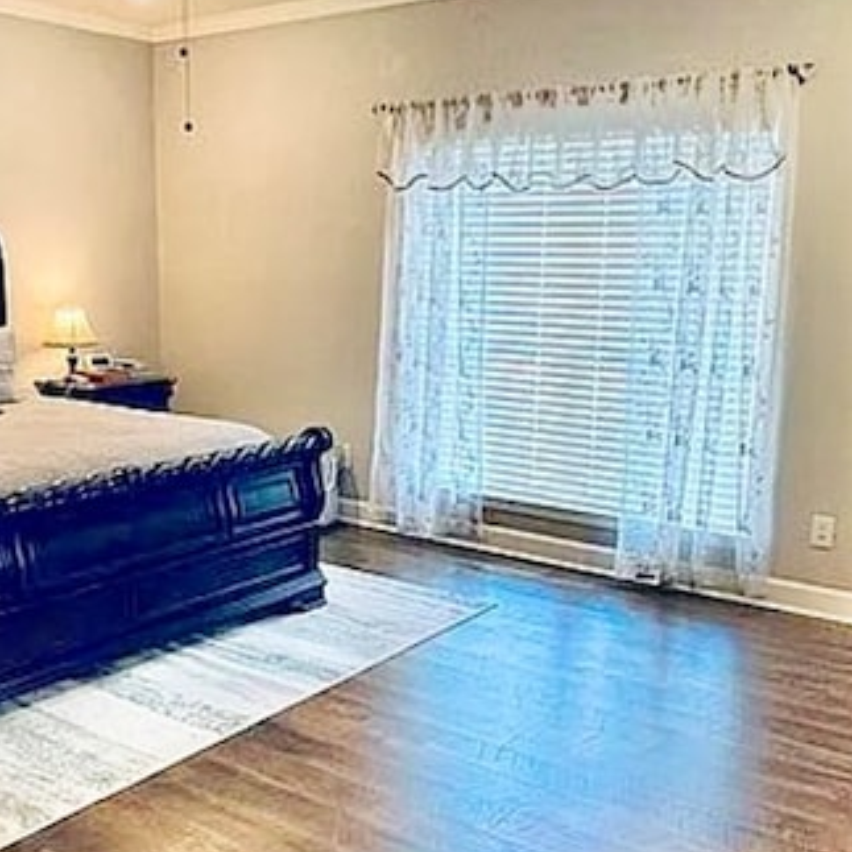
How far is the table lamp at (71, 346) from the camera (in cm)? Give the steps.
Opposite edges: (71, 305), (71, 378)
Real size ~ 38.2 cm
Size in pixels = 378 - 305 = 73 px
Focal length ~ 1170 px
Distance = focal length * real size / size in pixels = 1170 * 38.2 / 73 = 612.2 cm
